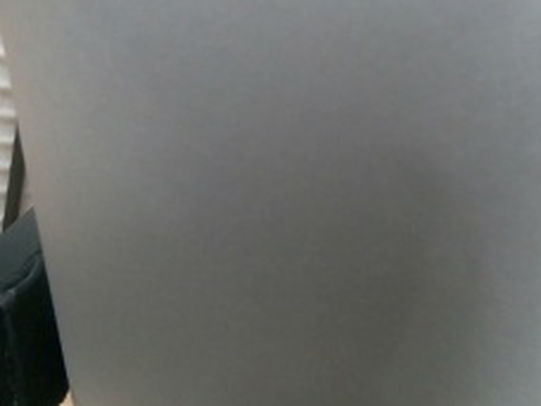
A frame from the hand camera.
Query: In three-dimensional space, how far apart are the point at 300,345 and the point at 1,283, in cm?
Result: About 3.9 cm
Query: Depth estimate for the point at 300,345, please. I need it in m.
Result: About 0.052 m
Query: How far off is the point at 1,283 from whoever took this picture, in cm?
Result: About 6.5 cm
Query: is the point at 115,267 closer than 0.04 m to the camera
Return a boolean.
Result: False
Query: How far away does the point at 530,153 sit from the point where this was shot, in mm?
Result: About 44 mm
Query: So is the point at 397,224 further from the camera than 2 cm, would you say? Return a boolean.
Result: True
